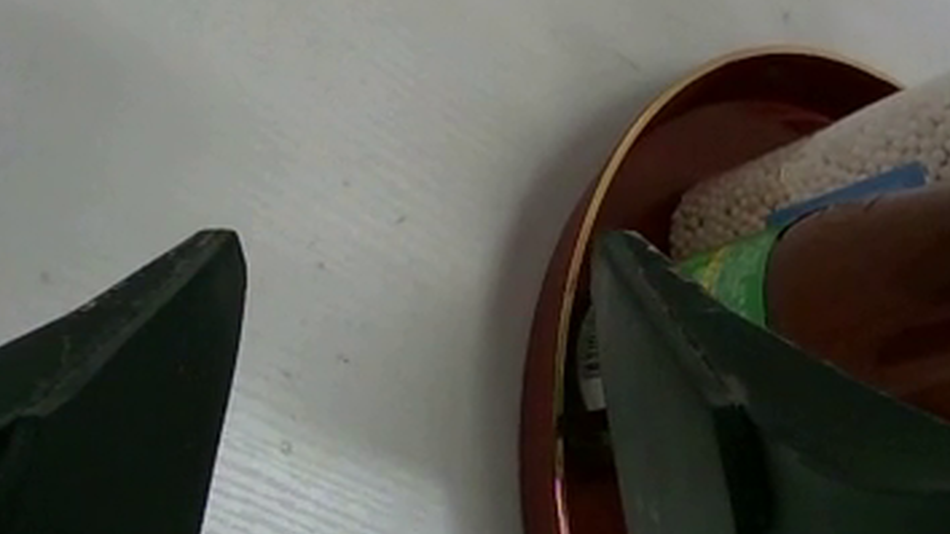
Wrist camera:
The distance from the fingertips to the red plate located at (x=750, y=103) is 25.1 centimeters.
